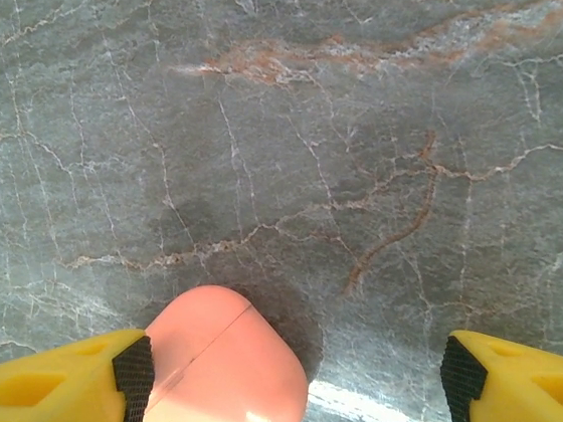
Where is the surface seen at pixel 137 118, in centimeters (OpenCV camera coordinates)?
(-4.1, -2.7, 11.3)

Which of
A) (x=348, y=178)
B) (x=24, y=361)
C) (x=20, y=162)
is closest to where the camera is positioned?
(x=24, y=361)

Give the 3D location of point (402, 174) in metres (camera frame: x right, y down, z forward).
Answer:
(0.029, -0.009, 0.094)

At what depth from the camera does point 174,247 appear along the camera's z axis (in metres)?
0.115

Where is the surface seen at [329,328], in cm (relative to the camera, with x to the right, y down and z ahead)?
(1.3, 3.1, 10.5)

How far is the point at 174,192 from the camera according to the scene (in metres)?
0.113

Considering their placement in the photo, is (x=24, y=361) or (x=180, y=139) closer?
(x=24, y=361)

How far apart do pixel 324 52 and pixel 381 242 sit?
49mm

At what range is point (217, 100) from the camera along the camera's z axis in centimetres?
10.5

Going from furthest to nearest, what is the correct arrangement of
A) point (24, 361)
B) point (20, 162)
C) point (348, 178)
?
point (20, 162) → point (348, 178) → point (24, 361)

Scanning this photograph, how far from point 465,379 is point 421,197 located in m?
0.041

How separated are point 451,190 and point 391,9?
4.5 cm

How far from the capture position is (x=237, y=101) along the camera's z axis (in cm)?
10.3

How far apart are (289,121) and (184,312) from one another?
5.7cm

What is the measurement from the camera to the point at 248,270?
0.109 m

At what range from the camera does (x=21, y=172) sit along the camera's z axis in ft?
0.418

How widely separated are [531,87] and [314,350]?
3.28 inches

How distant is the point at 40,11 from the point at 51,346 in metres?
0.106

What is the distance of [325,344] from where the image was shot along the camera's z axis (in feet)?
0.348

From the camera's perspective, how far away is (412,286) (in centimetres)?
9.7

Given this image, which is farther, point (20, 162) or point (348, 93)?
point (20, 162)

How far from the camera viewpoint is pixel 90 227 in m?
0.123

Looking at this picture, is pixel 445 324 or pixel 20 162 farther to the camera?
pixel 20 162
